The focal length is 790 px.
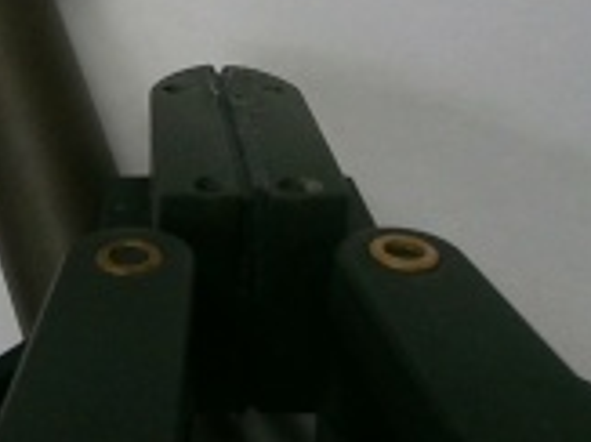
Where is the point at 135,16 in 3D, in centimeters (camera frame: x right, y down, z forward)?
(-2.4, -3.1, 11.4)

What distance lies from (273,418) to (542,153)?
4.8 cm

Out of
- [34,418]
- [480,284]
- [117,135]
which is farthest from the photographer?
[117,135]

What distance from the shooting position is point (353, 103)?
110 mm

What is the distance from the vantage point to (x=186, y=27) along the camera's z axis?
0.371 feet

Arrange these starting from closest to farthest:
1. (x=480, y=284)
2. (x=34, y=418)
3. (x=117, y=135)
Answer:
(x=34, y=418), (x=480, y=284), (x=117, y=135)

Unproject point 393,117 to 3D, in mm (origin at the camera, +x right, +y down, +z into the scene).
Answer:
(13, -14, 109)

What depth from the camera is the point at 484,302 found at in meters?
0.072

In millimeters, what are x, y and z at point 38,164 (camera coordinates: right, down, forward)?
(-30, -6, 89)

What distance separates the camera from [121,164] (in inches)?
3.83

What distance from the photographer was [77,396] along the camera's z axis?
57 mm

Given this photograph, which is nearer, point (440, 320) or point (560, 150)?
point (440, 320)

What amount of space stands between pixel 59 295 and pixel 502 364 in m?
0.036

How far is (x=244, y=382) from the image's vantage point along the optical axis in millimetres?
85

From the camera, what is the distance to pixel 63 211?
0.089m

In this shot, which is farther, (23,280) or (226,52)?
(226,52)

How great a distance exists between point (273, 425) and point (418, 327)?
2.9cm

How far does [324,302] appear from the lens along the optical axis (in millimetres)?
82

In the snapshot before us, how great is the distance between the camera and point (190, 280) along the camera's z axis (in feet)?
0.233

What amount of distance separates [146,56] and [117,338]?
2.39 inches

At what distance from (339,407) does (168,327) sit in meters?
0.023

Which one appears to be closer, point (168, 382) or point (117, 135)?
point (168, 382)
